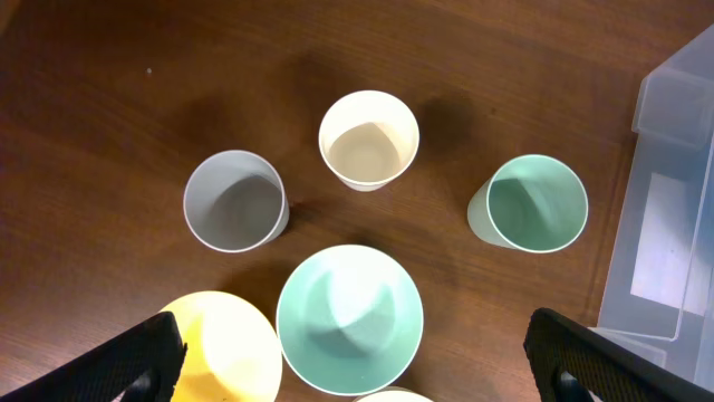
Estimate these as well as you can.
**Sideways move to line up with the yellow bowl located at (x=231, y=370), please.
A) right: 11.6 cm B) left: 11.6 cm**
B

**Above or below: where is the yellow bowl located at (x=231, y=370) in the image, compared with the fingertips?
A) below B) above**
A

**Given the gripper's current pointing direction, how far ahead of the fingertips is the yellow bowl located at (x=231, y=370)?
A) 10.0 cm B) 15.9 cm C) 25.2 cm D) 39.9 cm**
B

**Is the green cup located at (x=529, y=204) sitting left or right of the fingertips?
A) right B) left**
A

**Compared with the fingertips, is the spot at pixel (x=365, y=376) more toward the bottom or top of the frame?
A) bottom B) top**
A

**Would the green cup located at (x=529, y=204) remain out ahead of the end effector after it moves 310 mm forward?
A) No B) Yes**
A

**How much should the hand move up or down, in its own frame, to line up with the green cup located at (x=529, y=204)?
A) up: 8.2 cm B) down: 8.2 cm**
B

